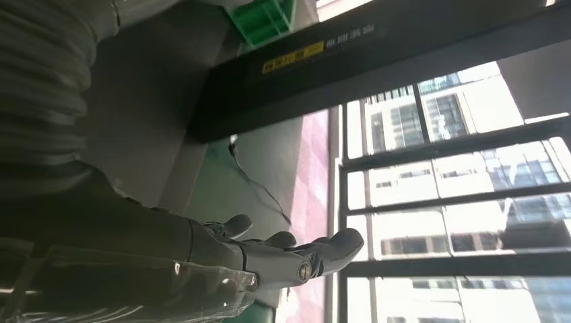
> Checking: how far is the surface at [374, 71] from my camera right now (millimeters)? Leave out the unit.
294
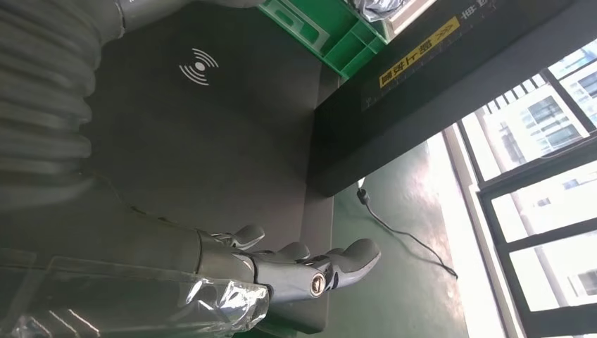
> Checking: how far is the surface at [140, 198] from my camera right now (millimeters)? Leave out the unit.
213
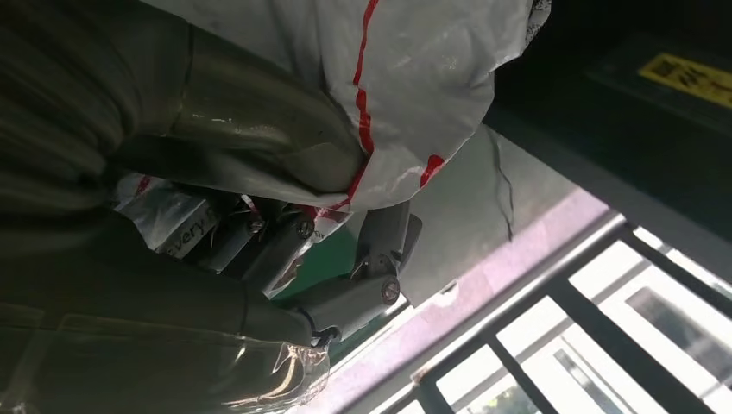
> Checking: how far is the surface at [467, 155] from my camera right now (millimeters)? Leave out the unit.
470
